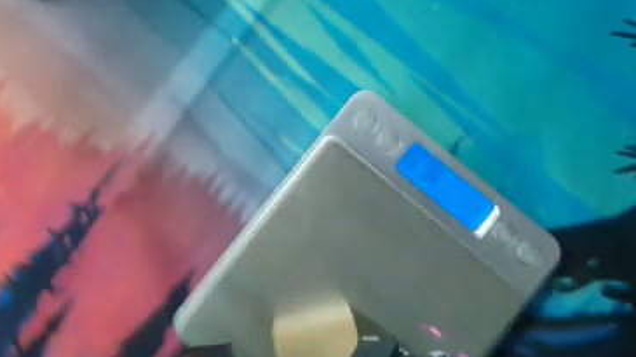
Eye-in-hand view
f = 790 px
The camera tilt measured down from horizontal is 89°.
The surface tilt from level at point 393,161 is 4°.
